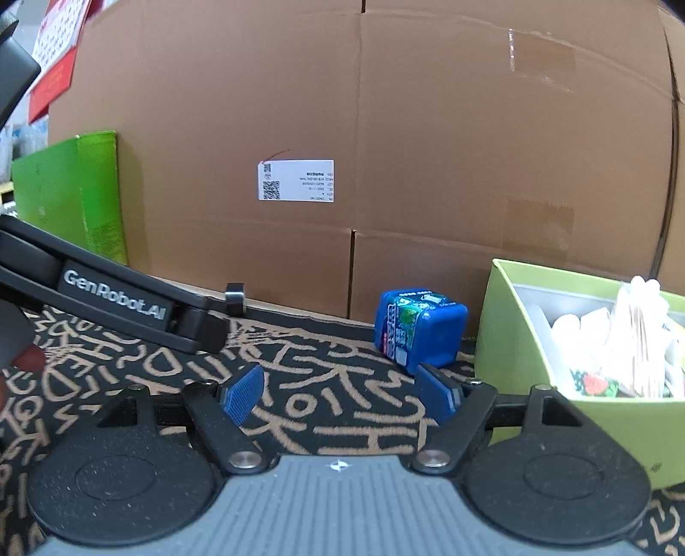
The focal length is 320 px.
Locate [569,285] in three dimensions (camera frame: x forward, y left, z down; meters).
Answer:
(0.218, -0.195, -0.004)

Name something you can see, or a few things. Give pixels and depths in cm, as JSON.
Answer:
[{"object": "blue plastic-wrapped cube-shaped pack", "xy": [418, 332], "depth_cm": 23.1}, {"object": "open light-green cardboard box", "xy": [505, 342], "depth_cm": 17.4}]

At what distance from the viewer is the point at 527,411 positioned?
0.072m

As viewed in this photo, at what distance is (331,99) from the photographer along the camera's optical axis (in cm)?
25.3

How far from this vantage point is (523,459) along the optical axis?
0.160 feet

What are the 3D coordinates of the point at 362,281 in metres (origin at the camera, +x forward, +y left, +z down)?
(0.313, -0.025, -0.008)

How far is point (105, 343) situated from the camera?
24.2 centimetres

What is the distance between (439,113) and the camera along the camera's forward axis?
0.233 m

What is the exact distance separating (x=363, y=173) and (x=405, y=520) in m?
0.272

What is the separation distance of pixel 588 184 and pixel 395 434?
27.0 cm

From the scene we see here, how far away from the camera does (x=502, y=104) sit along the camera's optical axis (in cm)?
21.3

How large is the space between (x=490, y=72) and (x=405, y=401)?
279mm

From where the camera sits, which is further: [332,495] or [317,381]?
[317,381]

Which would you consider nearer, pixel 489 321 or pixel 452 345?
pixel 489 321

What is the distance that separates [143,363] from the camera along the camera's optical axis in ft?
0.741

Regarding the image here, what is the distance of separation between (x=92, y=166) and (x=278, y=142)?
0.898ft

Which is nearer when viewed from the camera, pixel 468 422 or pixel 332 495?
pixel 332 495

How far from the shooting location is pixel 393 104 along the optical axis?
0.241 meters
